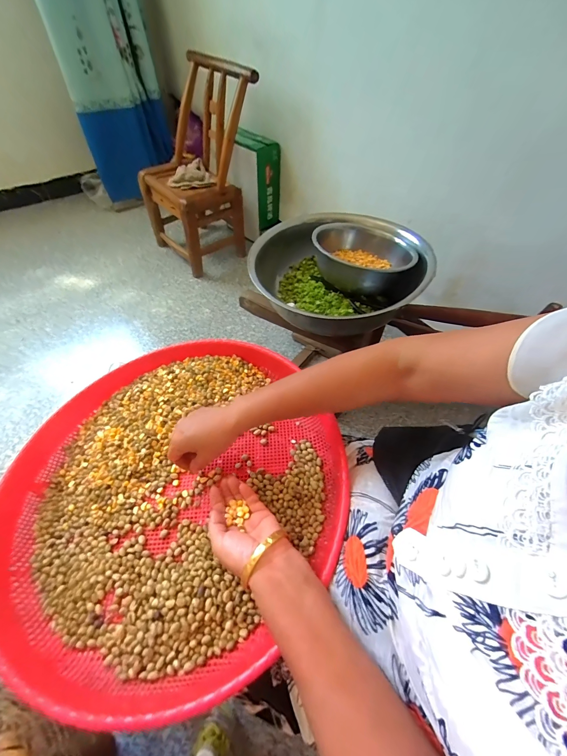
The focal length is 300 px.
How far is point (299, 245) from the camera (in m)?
0.604
